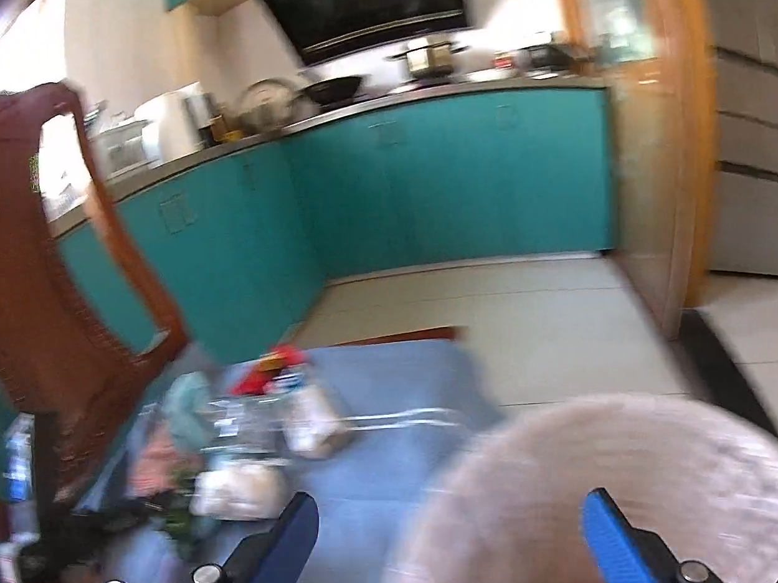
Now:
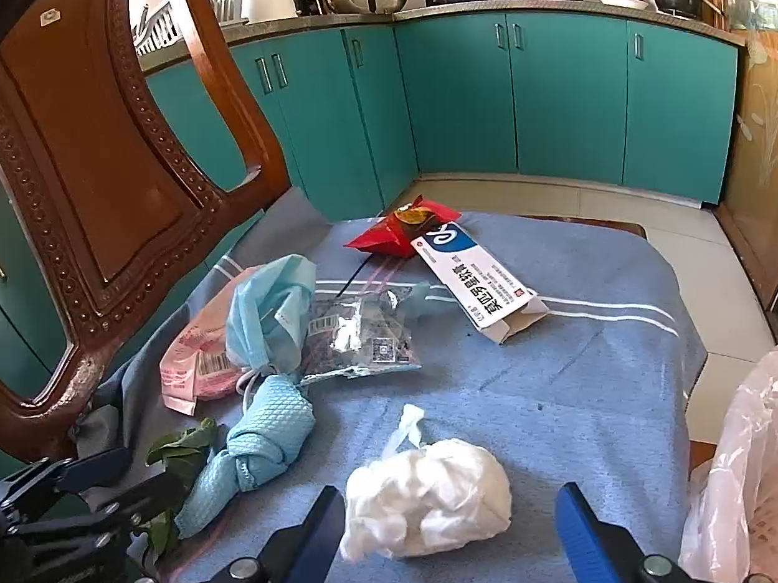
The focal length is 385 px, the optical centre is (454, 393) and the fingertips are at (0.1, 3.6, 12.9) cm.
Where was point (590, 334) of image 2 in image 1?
[382, 441]
